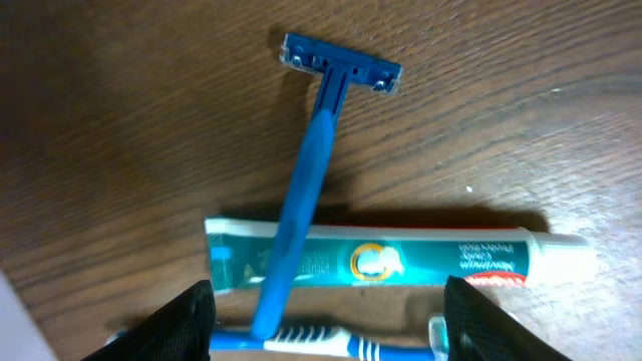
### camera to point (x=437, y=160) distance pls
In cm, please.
12.9 cm.

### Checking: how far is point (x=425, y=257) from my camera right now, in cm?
11.9 cm.

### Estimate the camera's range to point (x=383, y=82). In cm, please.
11.9 cm.

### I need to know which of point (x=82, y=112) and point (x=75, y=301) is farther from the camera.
Point (x=75, y=301).

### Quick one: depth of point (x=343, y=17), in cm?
11.9 cm.

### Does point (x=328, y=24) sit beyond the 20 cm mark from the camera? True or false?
False.

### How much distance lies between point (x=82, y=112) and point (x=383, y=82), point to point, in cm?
12.6 cm.

